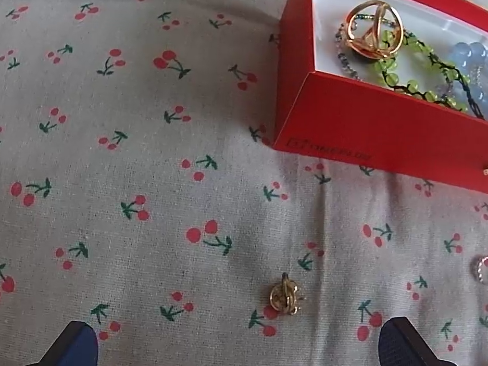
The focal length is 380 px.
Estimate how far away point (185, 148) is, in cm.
16.5
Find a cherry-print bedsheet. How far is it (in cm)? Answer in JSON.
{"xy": [50, 60], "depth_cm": 16.9}
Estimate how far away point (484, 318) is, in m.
0.164
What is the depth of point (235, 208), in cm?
16.2
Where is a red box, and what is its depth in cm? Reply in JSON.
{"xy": [331, 116], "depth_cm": 14.9}
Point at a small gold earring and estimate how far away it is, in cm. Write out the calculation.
Position in the image: (285, 297)
Opposite edges: (277, 310), (297, 283)
Span in pixels = √((297 - 277)² + (310 - 283)²) = 34 px
Real span ≈ 1.4 cm
Depth = focal length · real span / span in pixels = 380 · 1.4 / 34 = 15.6 cm
